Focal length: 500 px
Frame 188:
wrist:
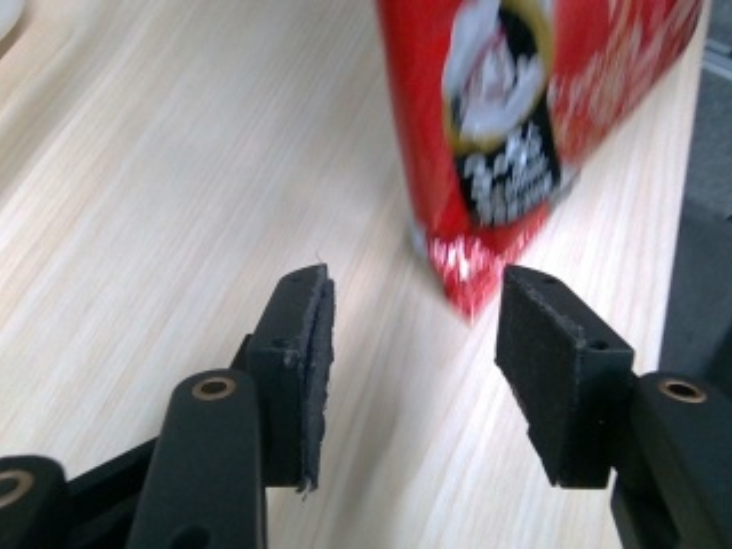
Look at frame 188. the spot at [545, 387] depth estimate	3.2 inches
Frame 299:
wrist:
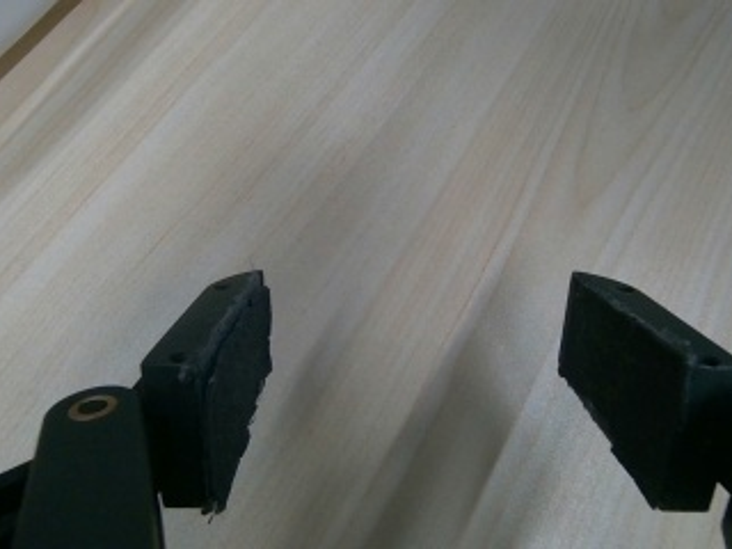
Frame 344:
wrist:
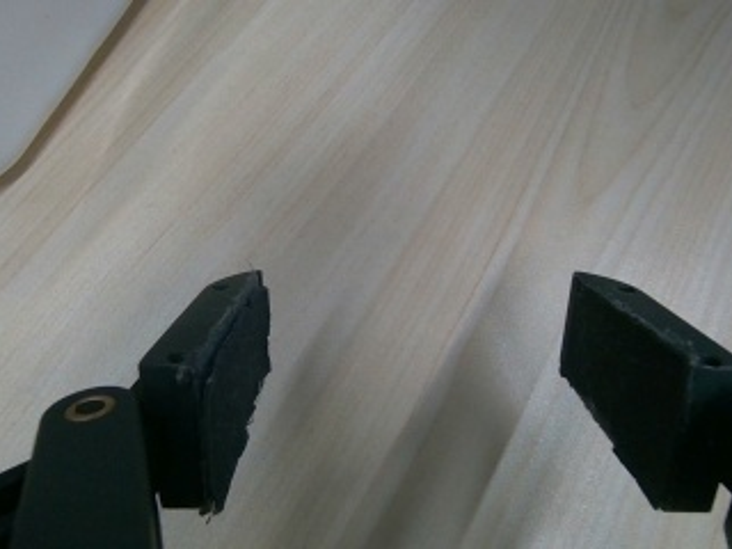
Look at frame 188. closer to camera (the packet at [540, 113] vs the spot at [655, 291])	The packet at [540, 113]
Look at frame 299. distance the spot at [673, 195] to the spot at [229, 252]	5.2 inches
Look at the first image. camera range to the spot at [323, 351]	3.8 inches
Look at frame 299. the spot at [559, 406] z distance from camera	5.0 inches
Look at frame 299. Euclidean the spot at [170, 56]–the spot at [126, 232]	2.4 inches
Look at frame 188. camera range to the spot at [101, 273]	5.9 inches
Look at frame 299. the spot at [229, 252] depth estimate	5.5 inches
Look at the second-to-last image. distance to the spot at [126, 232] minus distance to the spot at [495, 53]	-0.9 inches
